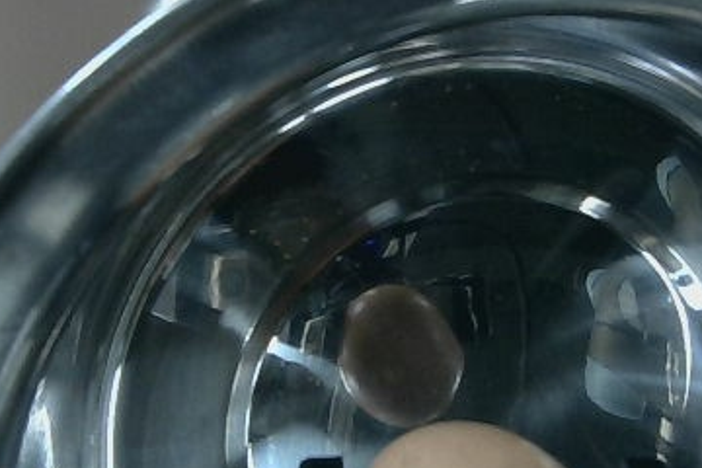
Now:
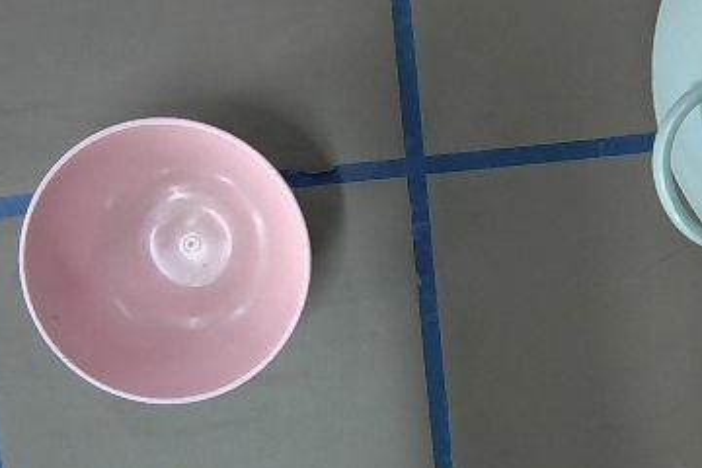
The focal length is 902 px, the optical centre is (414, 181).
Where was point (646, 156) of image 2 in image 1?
hidden
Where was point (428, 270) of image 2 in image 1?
out of view
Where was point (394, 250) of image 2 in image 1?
out of view
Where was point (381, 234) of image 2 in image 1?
out of view
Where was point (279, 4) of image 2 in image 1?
out of view
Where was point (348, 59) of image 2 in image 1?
out of view
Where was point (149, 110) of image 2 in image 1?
out of view
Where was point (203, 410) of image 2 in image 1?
out of view
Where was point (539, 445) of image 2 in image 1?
out of view
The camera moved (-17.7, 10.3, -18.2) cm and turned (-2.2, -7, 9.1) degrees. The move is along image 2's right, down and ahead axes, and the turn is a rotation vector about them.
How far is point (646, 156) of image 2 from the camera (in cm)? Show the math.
Match in image 1: hidden, so can't triangulate
Estimated depth ≈ 47.4 cm
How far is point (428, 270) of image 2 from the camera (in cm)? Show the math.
Match in image 1: out of view, so can't triangulate
Estimated depth ≈ 47.6 cm
